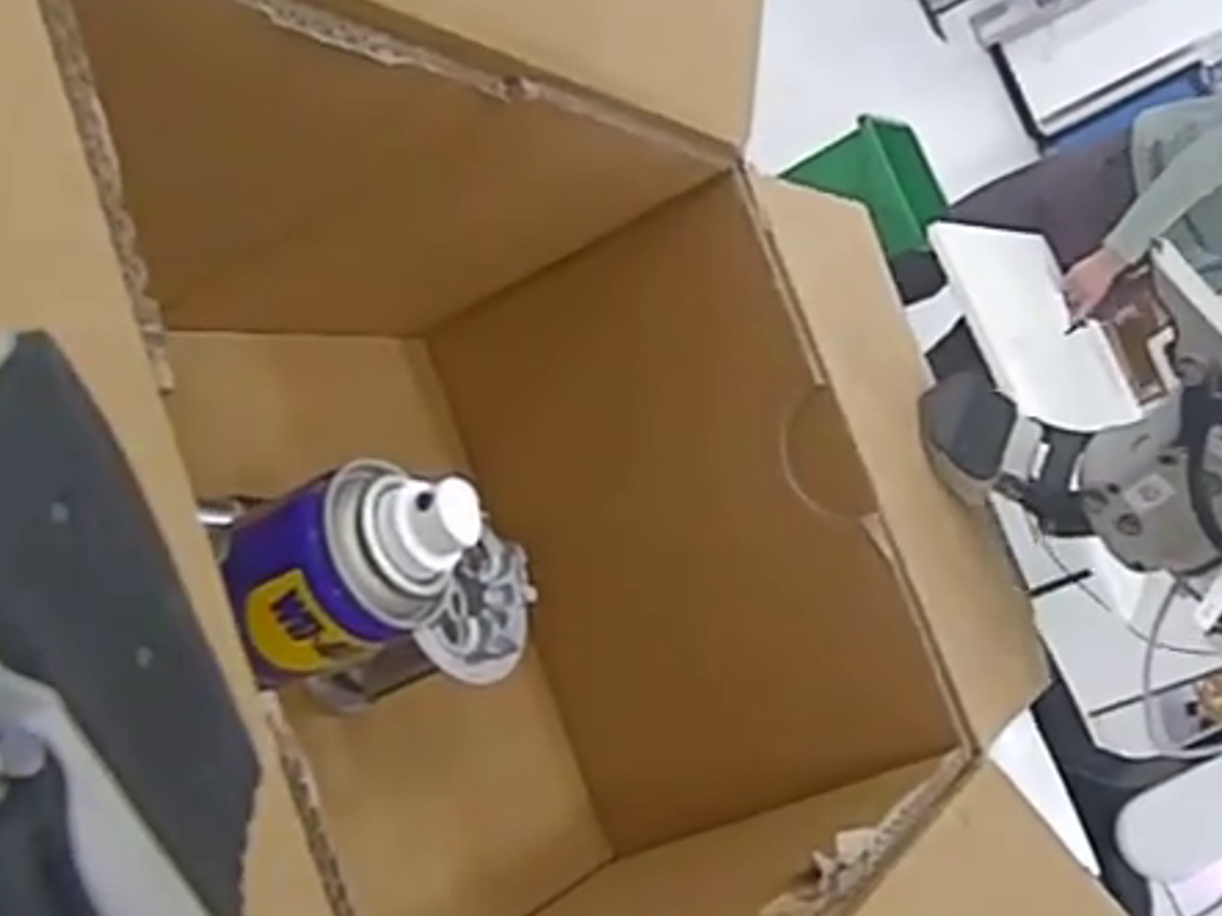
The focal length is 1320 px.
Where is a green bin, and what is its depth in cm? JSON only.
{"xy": [886, 153], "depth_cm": 236.8}
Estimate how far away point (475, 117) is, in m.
0.350
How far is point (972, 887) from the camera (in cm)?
38.0
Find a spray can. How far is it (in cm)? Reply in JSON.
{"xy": [346, 555], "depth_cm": 30.6}
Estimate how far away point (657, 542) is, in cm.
48.9
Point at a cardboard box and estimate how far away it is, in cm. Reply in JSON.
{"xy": [346, 70], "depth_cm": 30.2}
